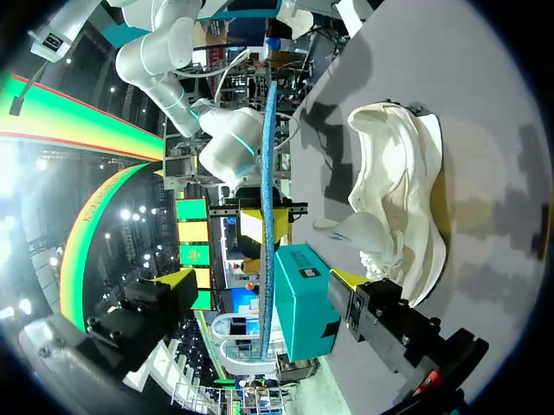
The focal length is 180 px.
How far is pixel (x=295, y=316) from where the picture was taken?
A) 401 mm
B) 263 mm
A
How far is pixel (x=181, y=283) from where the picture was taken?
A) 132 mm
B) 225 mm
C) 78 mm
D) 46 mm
C
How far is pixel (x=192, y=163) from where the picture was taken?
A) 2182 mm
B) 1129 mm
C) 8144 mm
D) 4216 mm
A
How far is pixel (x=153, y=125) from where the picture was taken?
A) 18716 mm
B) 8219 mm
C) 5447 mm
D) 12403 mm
C
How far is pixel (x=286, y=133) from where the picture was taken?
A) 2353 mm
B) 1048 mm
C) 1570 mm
A
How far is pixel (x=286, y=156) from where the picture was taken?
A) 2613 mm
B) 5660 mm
A
